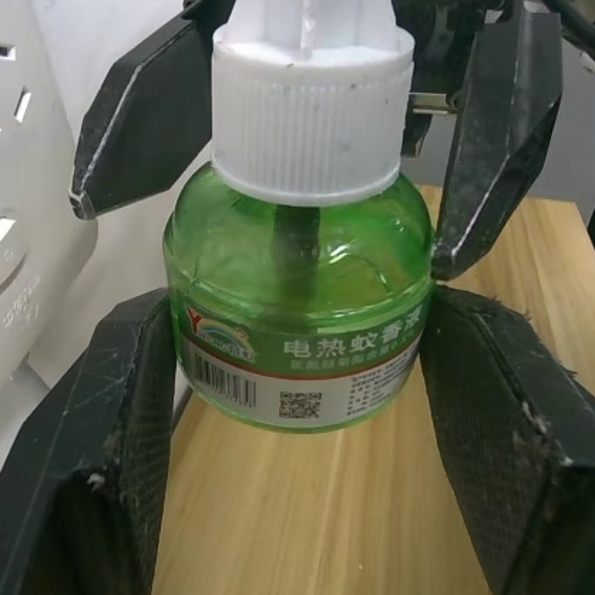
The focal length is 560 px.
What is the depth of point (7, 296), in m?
0.15
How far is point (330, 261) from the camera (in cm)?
7.4
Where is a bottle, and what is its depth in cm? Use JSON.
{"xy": [298, 238], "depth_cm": 7.4}
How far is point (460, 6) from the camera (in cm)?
11.8
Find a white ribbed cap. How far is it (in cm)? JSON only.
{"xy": [313, 57], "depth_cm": 6.4}
